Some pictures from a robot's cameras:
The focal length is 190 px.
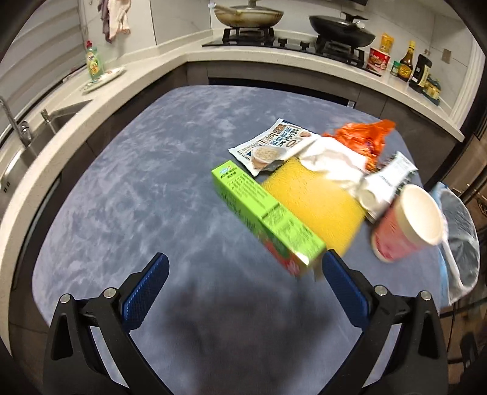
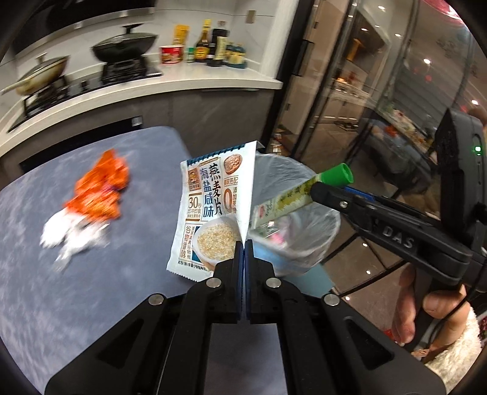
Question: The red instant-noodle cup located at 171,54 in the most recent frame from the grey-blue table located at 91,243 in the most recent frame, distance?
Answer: Best guess: 961 millimeters.

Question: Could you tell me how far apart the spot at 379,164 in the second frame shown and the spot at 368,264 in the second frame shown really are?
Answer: They're about 914 millimeters apart.

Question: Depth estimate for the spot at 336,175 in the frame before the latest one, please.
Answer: 213 millimeters from the camera.

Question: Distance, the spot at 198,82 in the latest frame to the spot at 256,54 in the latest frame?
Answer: Around 465 millimeters, point to point.

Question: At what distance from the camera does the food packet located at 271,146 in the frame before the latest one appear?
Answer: The food packet located at 271,146 in the frame before the latest one sits about 269 millimeters away.

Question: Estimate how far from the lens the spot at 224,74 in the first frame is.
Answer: Around 607 millimeters.

